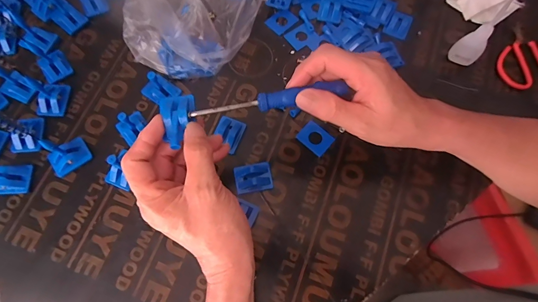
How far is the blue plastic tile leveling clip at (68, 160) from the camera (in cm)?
37.3
